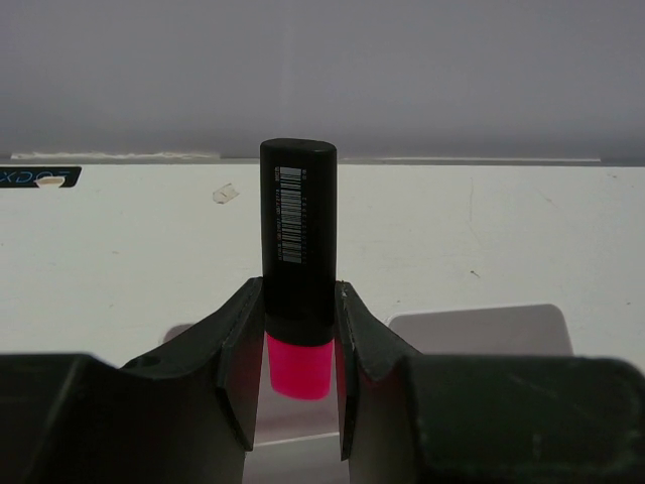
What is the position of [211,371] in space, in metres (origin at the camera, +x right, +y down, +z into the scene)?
(-0.019, 0.023, 0.072)

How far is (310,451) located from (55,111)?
1.454 feet

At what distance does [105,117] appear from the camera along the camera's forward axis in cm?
43.8

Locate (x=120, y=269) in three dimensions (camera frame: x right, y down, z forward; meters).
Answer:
(-0.171, 0.021, 0.347)

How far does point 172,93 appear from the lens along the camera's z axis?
0.427 meters

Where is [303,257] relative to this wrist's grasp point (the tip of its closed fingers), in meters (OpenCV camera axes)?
(0.002, -0.013, -0.022)

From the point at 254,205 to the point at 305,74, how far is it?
15.4cm

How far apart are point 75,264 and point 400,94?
1.266 feet

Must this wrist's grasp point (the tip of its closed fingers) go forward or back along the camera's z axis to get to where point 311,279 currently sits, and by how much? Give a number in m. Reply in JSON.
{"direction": "back", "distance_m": 0.019}

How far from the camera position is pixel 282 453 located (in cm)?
17.1

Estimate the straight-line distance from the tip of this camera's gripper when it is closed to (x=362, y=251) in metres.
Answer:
0.246

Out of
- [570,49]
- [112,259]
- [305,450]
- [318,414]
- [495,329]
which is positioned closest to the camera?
[305,450]

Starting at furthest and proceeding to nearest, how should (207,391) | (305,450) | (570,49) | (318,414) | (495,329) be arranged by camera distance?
(570,49) → (318,414) → (495,329) → (305,450) → (207,391)

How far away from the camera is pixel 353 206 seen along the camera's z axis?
432 millimetres

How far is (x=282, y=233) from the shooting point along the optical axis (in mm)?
125

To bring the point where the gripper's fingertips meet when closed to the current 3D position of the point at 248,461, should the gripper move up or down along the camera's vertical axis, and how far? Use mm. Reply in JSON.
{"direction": "down", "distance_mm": 78}

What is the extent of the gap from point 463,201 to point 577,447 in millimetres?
456

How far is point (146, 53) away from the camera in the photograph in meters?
0.393

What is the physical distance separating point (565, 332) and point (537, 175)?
0.372m

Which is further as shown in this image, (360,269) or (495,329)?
(360,269)

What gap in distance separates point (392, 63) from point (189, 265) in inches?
11.97

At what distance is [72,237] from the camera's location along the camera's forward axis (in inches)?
14.40

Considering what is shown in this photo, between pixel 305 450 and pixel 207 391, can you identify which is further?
pixel 305 450

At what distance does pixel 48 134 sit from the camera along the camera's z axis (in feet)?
1.455

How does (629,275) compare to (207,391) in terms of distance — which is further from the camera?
(629,275)

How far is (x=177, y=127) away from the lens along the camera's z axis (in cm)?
45.9

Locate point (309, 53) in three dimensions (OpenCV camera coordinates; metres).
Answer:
(-0.005, -0.201, 0.414)
